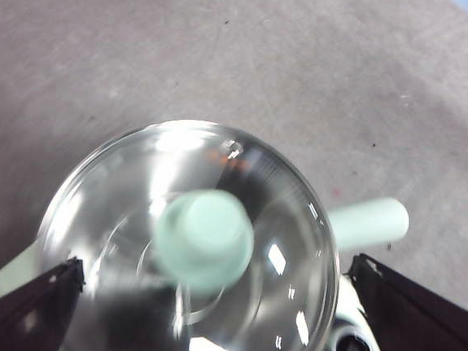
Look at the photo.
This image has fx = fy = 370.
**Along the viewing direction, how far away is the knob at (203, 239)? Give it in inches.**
6.2 in

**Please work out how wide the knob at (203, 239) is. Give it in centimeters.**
4.7 cm

